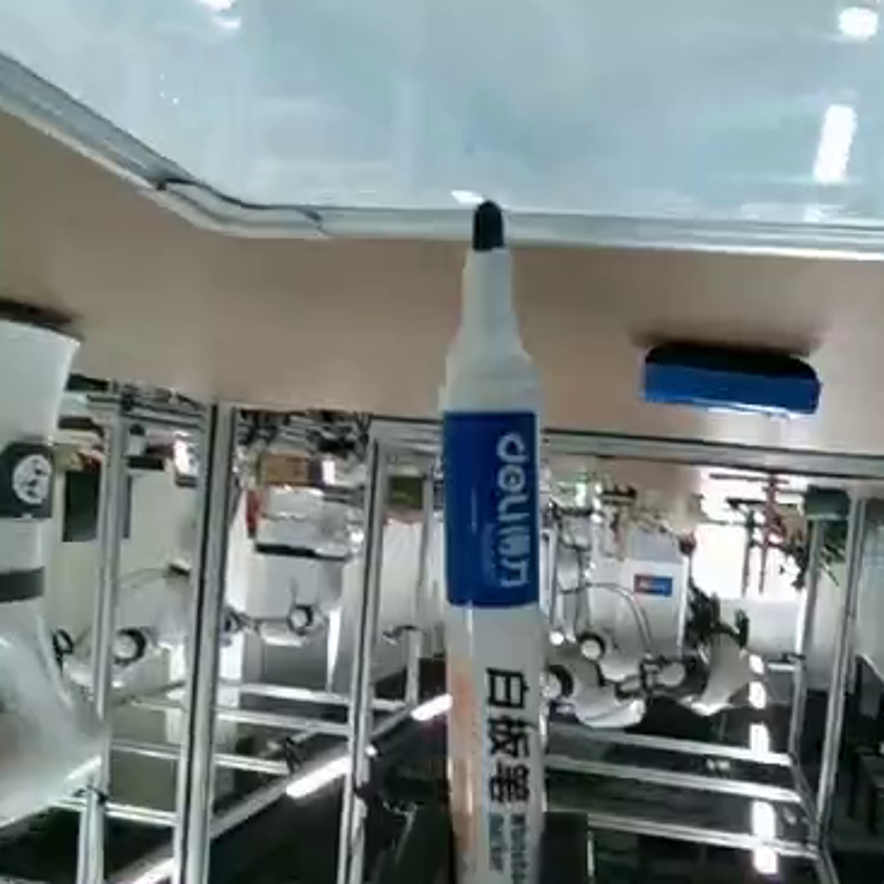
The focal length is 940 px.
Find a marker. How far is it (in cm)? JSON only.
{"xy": [492, 379], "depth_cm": 12.7}
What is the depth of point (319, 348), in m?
0.712
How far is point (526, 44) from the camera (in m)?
0.188
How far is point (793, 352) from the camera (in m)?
0.564
